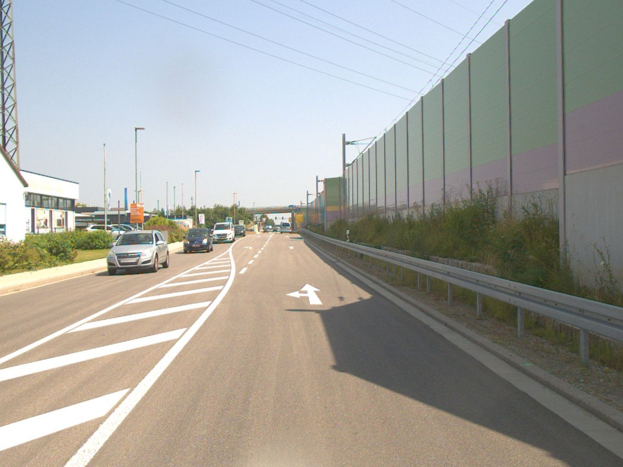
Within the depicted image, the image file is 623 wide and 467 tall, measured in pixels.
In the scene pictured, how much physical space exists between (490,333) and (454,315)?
195 cm

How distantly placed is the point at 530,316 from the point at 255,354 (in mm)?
5046

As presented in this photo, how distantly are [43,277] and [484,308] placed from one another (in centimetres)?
1527

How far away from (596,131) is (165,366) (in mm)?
7540

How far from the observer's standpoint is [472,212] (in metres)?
19.1

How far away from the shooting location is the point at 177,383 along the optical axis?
22.6ft

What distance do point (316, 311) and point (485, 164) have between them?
10669mm

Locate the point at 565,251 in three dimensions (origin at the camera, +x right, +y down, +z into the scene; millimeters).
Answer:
(4291, 282, 11721)

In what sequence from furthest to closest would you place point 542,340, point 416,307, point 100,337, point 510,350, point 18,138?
point 18,138
point 416,307
point 100,337
point 542,340
point 510,350

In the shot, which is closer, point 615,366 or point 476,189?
point 615,366

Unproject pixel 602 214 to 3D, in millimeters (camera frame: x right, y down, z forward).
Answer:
(4510, -274, 10745)

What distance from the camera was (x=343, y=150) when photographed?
7100 centimetres

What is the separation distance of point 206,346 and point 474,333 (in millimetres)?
3799

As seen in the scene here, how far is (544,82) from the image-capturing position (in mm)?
16643

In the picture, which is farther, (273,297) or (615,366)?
(273,297)

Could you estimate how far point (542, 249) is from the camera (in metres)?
13.4

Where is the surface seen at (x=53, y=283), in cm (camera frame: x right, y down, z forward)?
(-805, 149, 2143)

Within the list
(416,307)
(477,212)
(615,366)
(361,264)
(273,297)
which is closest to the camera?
(615,366)

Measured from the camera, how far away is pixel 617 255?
33.9 ft

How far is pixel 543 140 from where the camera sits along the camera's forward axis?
16653 mm

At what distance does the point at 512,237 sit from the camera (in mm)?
14575

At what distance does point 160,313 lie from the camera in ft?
40.4

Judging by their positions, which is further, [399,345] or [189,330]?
[189,330]
